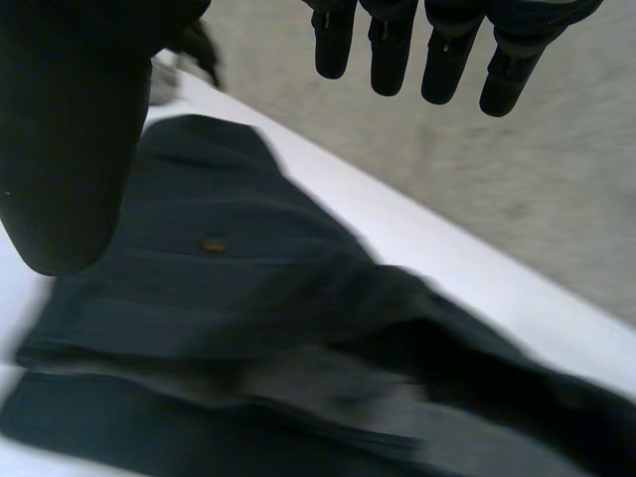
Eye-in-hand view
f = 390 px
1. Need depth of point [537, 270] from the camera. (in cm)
61.9 cm
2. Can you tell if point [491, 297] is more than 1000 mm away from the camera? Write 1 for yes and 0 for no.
0
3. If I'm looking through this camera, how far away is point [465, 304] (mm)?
433 mm
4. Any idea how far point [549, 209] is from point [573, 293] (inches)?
5.4 in
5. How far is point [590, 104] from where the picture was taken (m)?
0.532 m
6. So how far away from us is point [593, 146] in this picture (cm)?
54.1 cm
